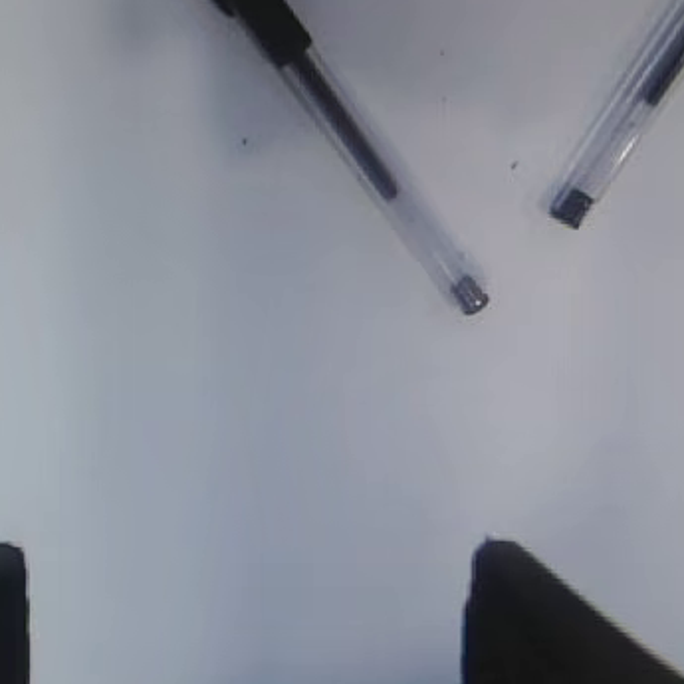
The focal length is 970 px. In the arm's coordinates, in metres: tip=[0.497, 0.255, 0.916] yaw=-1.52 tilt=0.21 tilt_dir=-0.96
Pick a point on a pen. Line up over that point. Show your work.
Pen: at (262, 16)
Where the gripper would land: (147, 343)
Gap right in the picture: about 0.028 m
Gap up in the picture: about 0.080 m
Picture right, in the arm's axes = (cos(yaw), sin(yaw)) = (cos(-1.52), sin(-1.52)) = (0.051, -0.999)
Picture up, in the arm's axes = (-sin(yaw), cos(yaw)) = (0.999, 0.051)
Move = gap right * picture right + gap up * picture up = 0.028 * (0.051, -0.999) + 0.080 * (0.999, 0.051) = (0.081, -0.024) m
New position = tip + move = (0.497, 0.255) + (0.081, -0.024) = (0.578, 0.231) m
Distance to move = sqrt(0.081^2 + (-0.024)^2) = 0.084 m
Lined up to begin with (within 0.02 m)? 0.084 >= 0.02, so no
